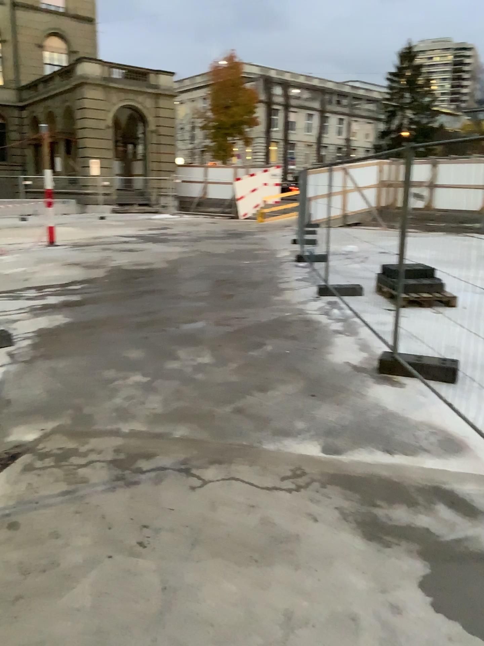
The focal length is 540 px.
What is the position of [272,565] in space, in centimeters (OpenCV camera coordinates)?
(14, 109, 233)

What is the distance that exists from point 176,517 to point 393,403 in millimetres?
2203

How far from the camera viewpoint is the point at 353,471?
10.5ft

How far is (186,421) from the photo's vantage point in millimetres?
3889

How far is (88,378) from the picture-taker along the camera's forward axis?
4734mm

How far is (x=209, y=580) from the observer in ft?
7.31

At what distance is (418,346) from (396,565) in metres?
2.81

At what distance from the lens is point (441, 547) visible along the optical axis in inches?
98.0

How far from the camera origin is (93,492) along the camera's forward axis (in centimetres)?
290

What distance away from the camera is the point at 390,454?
3.43 metres

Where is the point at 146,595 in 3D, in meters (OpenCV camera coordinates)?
(-0.38, 1.11, 2.13)

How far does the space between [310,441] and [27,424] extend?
202 centimetres

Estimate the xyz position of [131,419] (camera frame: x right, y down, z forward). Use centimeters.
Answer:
(-81, 76, 393)

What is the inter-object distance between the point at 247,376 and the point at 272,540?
236 cm

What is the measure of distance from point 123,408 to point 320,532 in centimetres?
202

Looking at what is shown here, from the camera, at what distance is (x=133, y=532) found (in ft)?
8.31

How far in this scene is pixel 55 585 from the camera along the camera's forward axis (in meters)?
2.17
